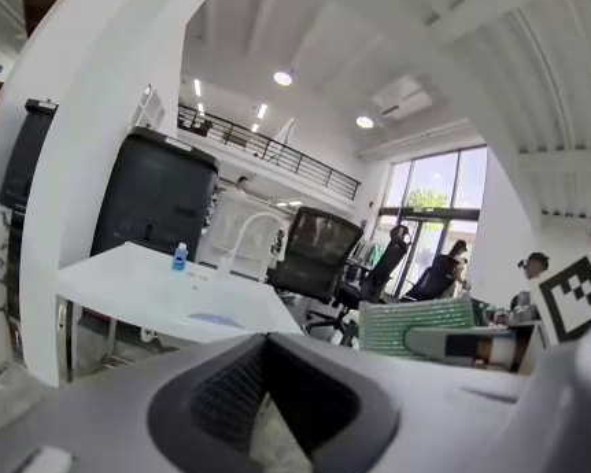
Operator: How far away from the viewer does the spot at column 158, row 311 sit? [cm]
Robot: 40.3 cm
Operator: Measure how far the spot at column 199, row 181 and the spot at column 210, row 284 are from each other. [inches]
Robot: 21.1 in
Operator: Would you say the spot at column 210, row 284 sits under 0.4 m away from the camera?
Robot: No
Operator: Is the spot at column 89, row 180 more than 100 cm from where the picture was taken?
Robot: No
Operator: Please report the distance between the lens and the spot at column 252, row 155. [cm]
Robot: 566.5 cm
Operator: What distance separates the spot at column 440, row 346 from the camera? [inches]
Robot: 6.5 in
